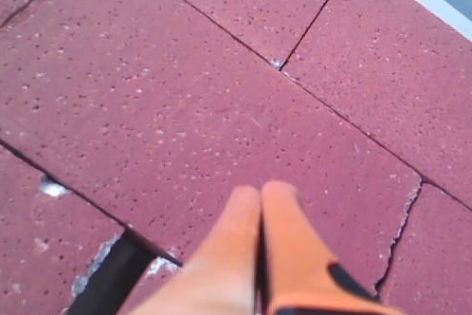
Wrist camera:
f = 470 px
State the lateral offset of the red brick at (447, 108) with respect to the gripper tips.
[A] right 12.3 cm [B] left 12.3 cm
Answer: A
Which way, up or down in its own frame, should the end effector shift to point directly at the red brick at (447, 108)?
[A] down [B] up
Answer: A
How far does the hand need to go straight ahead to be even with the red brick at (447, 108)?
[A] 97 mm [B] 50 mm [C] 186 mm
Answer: C
